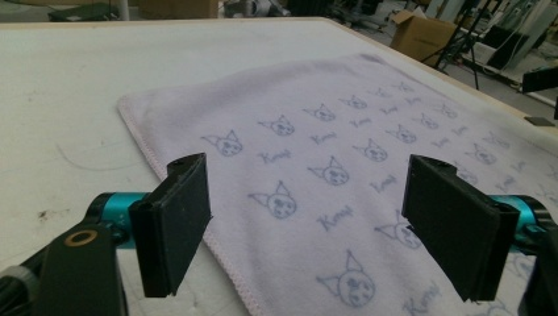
- the surface at x=159, y=171-to-surface at x=495, y=148 depth gap: 0.119 metres.
- the surface at x=191, y=149 distance from the surface at x=523, y=173: 0.300 metres.
- the surface at x=519, y=83 distance from viewpoint: 2.554 metres.
- the surface at x=191, y=149 vs the surface at x=523, y=173 nearer: The surface at x=191, y=149.
- nearer of the surface at x=219, y=232 and the surface at x=519, y=161: The surface at x=219, y=232.
- the surface at x=219, y=232 → the surface at x=495, y=148 length: 0.299 metres.
